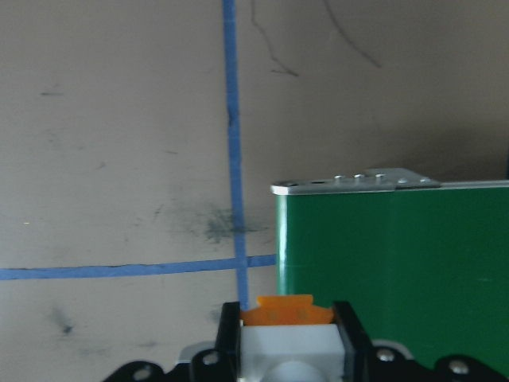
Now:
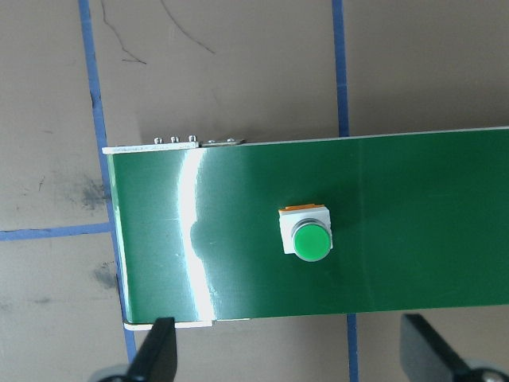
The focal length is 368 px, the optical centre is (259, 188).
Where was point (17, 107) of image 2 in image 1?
[134, 120]
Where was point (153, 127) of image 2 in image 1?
[298, 152]
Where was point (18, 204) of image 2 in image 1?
[127, 235]
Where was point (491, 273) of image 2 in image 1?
out of view
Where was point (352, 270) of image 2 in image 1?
out of view
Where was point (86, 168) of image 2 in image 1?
[213, 196]
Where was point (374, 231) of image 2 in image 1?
out of view
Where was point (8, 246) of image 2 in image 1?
[110, 283]
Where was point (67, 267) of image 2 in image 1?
[181, 308]
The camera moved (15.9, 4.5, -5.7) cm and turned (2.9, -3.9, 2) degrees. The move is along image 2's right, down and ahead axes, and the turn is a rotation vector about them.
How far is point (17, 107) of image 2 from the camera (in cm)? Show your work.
Match in image 1: (134, 120)
Lens distortion: small
Corrected for the turn = (134, 120) rotated by (-2.9, 3.9, -2) degrees = (160, 144)
Shift in x = 160 − 17 = 143 px
Pixels from centre = 160 − 259 = -99 px
Depth = (focal length × move right − pixels from centre × move ahead) / shift = (368 × 15.9 − (-99) × (-5.7)) / 143 = (5851.2 − 564.3) / 143 = 5286.9 / 143 = 37.0 cm
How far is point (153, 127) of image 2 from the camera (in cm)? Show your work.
Match in image 1: (298, 152)
Lens distortion: small
Corrected for the turn = (298, 152) rotated by (-2.9, 3.9, -2) degrees = (322, 169)
Shift in x = 322 − 153 = 169 px
Pixels from centre = 322 − 259 = 63 px
Depth = (focal length × move right − pixels from centre × move ahead) / shift = (368 × 15.9 − 63 × (-5.7)) / 169 = (5851.2 − (-359.1)) / 169 = 6210.3 / 169 = 36.7 cm
